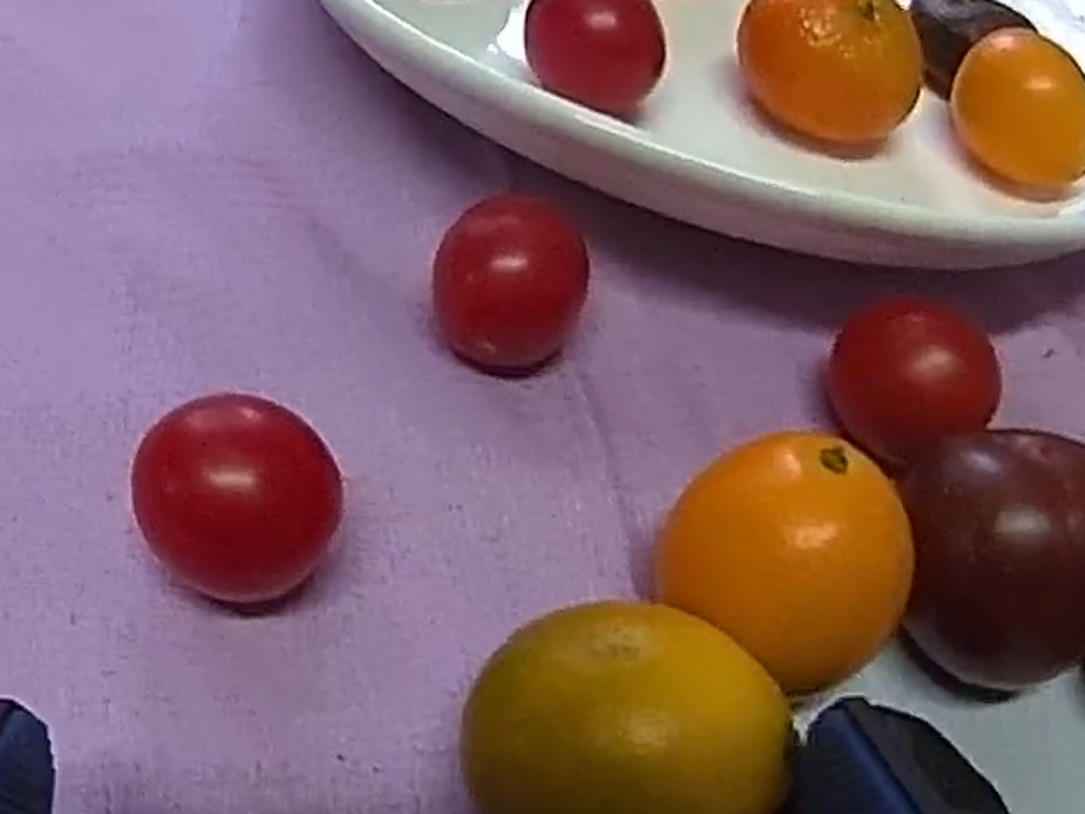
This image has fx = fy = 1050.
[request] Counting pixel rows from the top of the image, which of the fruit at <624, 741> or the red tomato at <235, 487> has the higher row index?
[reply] the fruit
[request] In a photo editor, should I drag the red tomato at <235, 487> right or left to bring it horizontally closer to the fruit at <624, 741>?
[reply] right
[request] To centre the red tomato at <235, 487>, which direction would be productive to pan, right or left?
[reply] left
